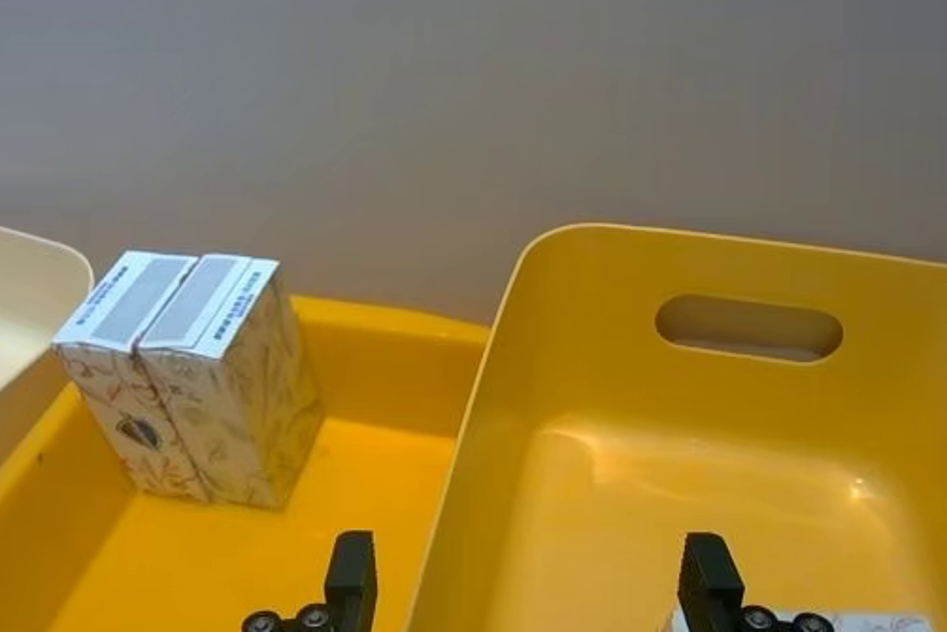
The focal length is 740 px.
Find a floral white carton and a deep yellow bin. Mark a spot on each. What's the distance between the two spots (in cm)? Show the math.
Floral white carton: at (223, 351), depth ≈ 27.3 cm
Deep yellow bin: at (889, 472), depth ≈ 34.9 cm
Offset across the image ≈ 29.3 cm
Depth offset = 34.9 − 27.3 = 7.6 cm
Total distance = √(offset across the image² + depth offset²) = √(29.3² + 7.6²) = 30.3 cm
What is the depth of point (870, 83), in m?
0.253
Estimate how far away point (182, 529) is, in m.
0.339
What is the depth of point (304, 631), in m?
0.145
